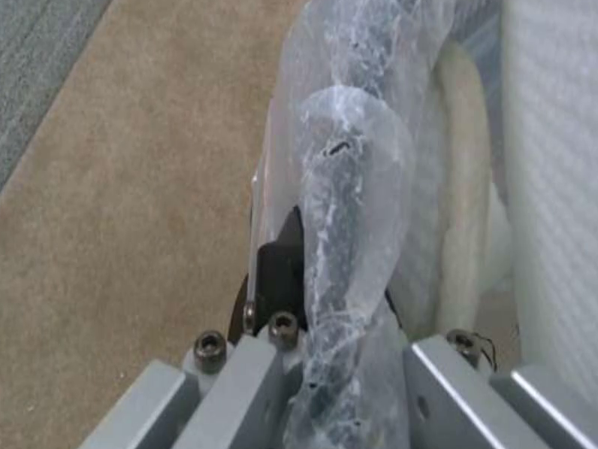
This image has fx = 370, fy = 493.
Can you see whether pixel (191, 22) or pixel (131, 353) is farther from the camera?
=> pixel (191, 22)
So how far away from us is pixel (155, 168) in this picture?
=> approximately 489 millimetres
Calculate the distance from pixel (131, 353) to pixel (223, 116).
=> approximately 285 millimetres
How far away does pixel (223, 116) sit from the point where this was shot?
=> approximately 545 millimetres
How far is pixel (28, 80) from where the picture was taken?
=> approximately 515 millimetres
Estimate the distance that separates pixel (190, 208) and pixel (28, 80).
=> approximately 298 millimetres
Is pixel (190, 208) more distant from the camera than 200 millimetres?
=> yes
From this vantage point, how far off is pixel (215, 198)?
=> approximately 489 millimetres
